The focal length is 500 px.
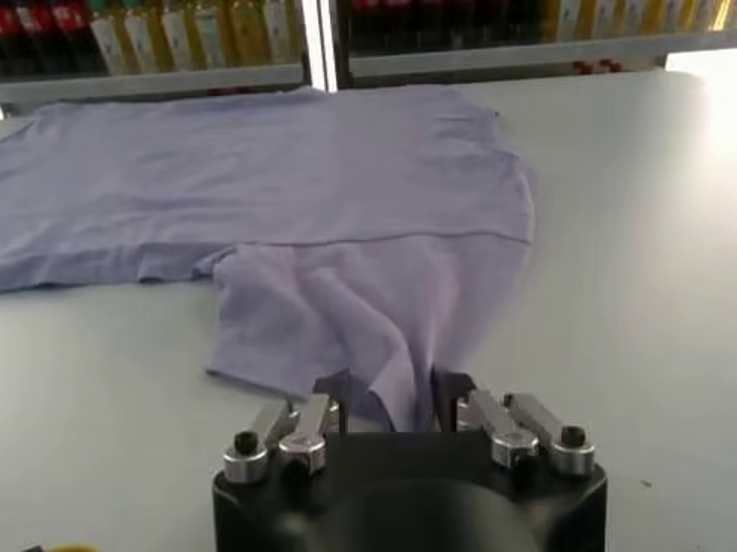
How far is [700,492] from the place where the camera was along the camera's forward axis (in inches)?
9.12

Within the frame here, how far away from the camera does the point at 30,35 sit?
1050mm

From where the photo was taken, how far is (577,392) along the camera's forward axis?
281 millimetres

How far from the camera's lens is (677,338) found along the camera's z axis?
1.010ft

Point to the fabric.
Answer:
(240, 180)

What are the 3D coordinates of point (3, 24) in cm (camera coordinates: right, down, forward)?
(-74.9, -51.5, 103.9)

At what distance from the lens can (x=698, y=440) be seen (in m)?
0.253

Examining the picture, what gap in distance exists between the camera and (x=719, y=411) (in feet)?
0.869

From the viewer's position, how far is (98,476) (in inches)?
10.33

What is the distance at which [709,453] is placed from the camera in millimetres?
247

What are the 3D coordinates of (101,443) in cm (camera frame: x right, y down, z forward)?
(-14.9, 9.3, 27.8)
